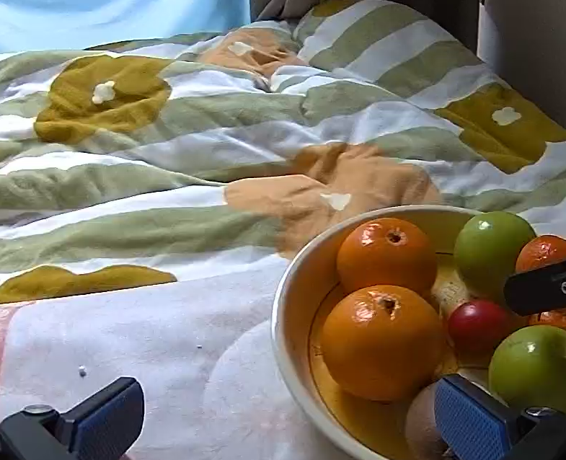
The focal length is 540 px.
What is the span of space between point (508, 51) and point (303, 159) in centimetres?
79.3

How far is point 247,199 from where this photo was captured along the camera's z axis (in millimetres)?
685

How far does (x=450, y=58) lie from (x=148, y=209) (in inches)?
26.09

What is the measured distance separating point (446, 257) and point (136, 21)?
127.2 cm

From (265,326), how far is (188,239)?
342mm

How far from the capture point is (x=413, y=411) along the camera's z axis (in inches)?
8.90

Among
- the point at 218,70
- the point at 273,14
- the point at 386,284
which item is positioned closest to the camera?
the point at 386,284

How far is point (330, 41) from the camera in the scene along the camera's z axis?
1092 millimetres

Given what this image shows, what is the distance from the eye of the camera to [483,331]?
27.5 centimetres

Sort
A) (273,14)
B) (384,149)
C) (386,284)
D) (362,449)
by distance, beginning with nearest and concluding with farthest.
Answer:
(362,449)
(386,284)
(384,149)
(273,14)

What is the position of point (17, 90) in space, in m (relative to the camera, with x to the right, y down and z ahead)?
(-0.522, -0.281, 0.948)

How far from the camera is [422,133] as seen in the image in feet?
2.576

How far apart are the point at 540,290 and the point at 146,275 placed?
0.491 metres

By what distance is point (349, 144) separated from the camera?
796mm

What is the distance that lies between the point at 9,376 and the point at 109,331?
0.230 feet

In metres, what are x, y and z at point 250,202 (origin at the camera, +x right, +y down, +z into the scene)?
(-0.041, -0.034, 0.681)

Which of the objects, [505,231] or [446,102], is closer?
[505,231]

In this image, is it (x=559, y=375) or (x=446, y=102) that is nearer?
(x=559, y=375)

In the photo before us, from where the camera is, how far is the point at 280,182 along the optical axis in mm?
725

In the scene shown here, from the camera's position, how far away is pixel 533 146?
76.9cm

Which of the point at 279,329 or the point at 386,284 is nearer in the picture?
the point at 279,329

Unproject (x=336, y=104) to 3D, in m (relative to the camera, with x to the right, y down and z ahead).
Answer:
(0.084, -0.201, 0.842)

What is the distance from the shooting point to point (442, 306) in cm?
31.6
